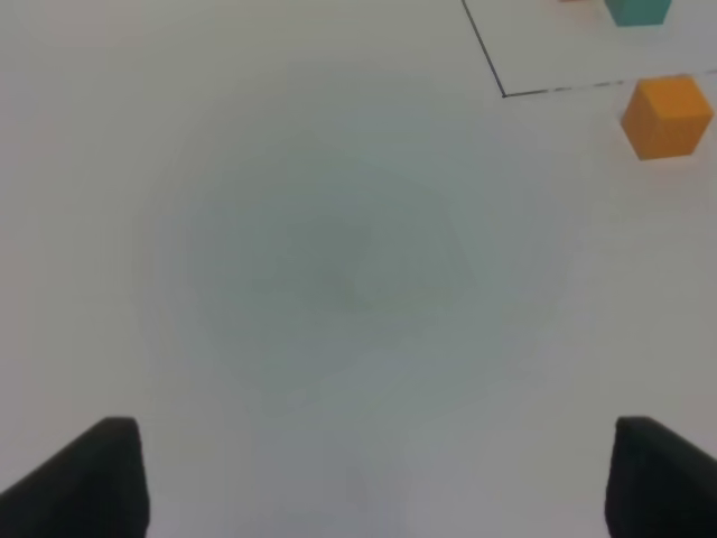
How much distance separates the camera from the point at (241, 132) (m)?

Depth: 0.490 m.

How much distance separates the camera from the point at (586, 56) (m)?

Depth: 0.541 m.

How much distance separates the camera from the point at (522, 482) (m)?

Depth: 0.351 m.

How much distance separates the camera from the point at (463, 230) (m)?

Depth: 0.443 m.

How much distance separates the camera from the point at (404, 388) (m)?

Depth: 0.380 m.

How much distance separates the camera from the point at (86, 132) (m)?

Depth: 0.487 m.

